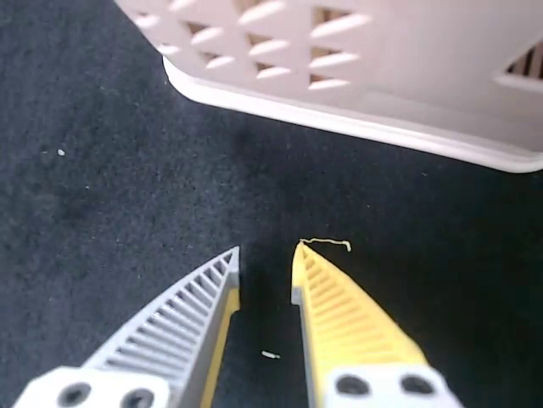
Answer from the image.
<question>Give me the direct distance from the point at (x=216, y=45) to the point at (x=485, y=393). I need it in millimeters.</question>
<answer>141 millimetres.</answer>
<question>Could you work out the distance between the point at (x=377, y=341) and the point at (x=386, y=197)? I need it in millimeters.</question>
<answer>68 millimetres.</answer>
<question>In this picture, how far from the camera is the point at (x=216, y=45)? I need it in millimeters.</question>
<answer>106 millimetres.</answer>
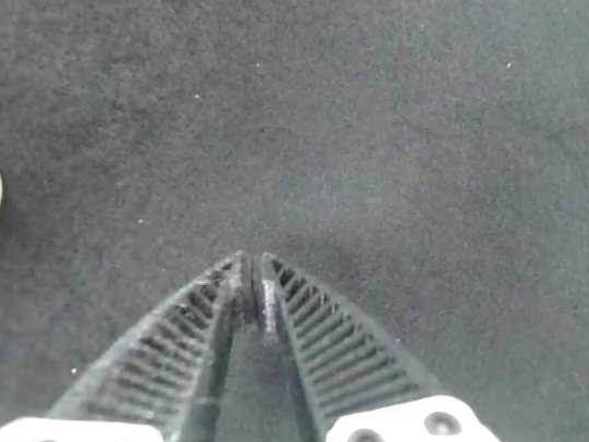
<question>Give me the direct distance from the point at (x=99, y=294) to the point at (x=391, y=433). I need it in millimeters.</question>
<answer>99 millimetres.</answer>
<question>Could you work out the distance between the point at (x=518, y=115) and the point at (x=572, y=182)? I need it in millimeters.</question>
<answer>31 millimetres.</answer>
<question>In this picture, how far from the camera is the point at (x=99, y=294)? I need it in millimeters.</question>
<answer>144 millimetres.</answer>
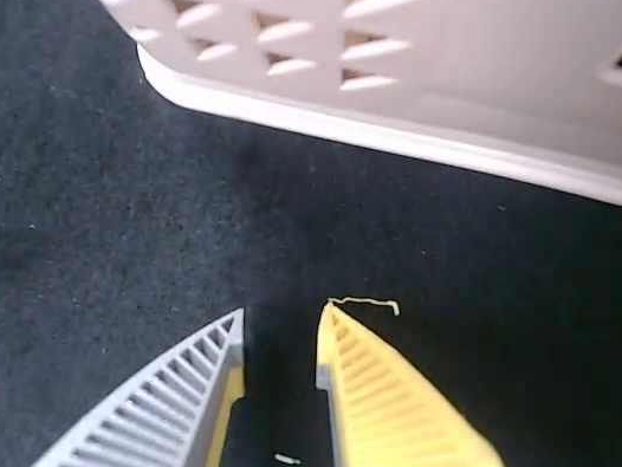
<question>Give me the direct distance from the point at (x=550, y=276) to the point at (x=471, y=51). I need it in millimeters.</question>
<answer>72 millimetres.</answer>
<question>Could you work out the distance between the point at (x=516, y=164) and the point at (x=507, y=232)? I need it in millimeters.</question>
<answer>17 millimetres.</answer>
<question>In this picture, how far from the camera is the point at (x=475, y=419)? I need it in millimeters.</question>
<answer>137 millimetres.</answer>
